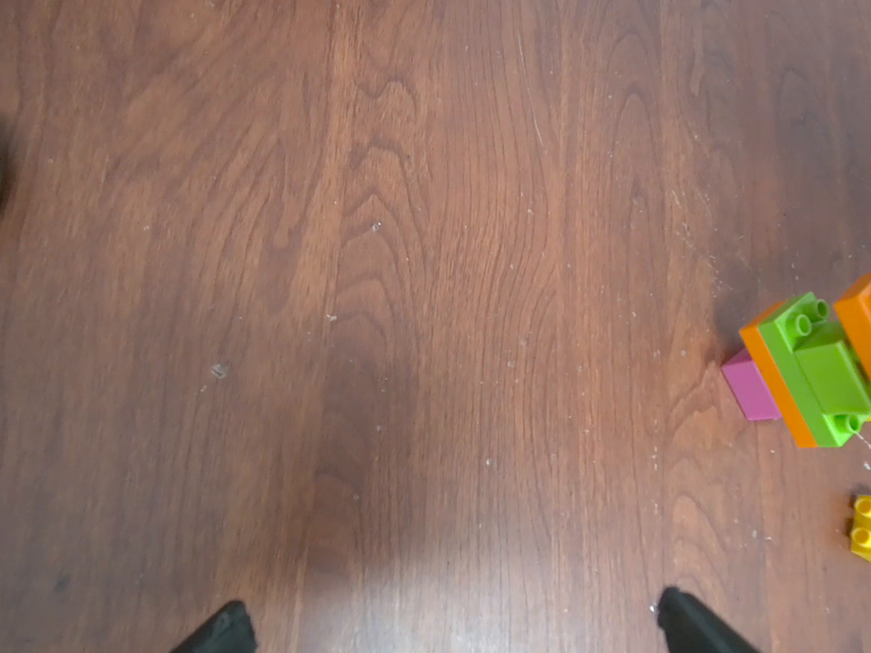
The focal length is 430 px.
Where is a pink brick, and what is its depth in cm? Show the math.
Position in the image: (744, 377)
Edge pixels: (733, 357), (766, 420)
Span in the image = sqrt((766 - 733)^2 + (420 - 357)^2) = 71 px
True span ≈ 3.7 cm
Depth = focal length * true span / span in the image = 430 * 3.7 / 71 = 22.4 cm
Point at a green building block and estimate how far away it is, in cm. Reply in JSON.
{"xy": [828, 359], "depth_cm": 19.2}
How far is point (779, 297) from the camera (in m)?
0.253
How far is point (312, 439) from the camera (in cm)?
16.9
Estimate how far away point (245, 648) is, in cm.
8.9
